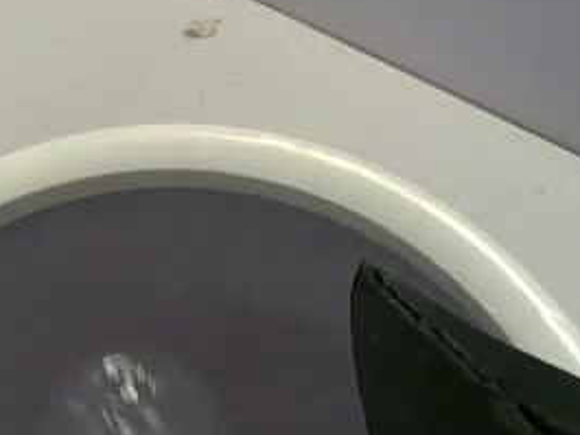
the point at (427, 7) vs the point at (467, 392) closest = point at (467, 392)
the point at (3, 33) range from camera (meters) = 0.710
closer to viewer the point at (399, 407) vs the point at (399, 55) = point at (399, 407)
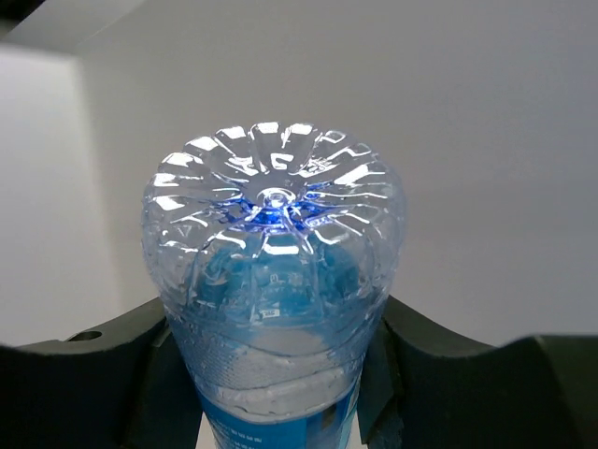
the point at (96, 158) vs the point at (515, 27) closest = point at (515, 27)
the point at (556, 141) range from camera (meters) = 0.329
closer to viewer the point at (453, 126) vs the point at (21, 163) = point at (453, 126)
